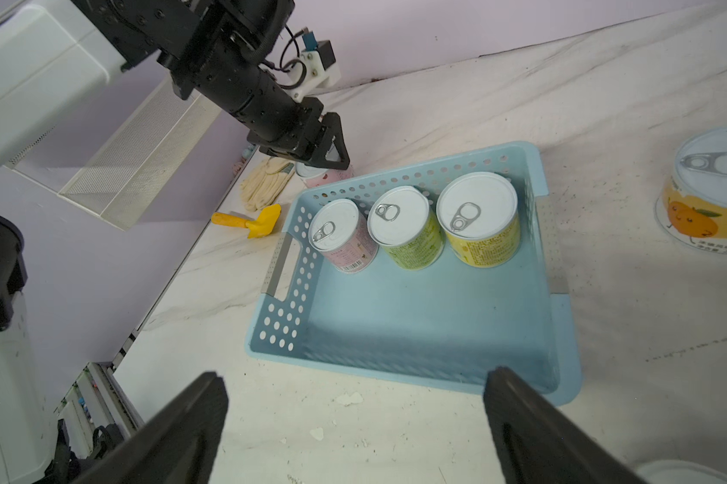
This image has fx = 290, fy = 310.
fingers to the basket at 412,308 how far -> About 25.0 centimeters
